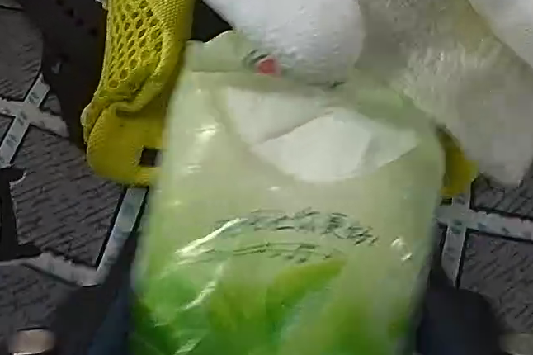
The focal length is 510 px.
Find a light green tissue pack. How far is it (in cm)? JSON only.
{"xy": [292, 202], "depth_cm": 9.2}
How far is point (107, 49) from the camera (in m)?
0.130
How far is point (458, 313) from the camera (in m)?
0.087
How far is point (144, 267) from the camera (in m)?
0.095
